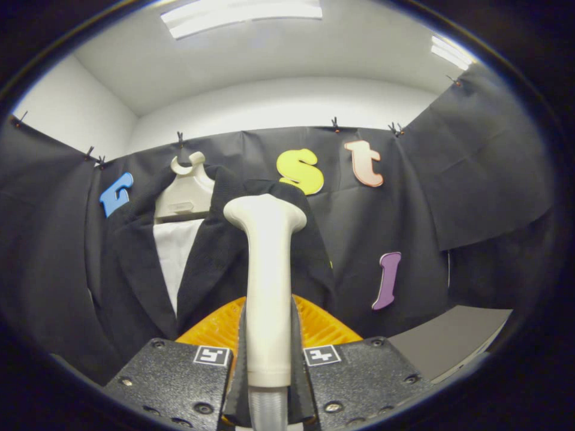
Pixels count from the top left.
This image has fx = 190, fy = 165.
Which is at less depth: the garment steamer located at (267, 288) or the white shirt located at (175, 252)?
The garment steamer.
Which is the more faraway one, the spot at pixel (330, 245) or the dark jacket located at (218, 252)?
The spot at pixel (330, 245).
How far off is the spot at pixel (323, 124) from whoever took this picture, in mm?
926 mm.
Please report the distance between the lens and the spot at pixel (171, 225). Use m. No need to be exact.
0.24 m.
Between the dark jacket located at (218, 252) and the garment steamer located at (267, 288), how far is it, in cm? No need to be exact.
13 cm.
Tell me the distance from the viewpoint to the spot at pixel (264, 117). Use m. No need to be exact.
1.01 m.
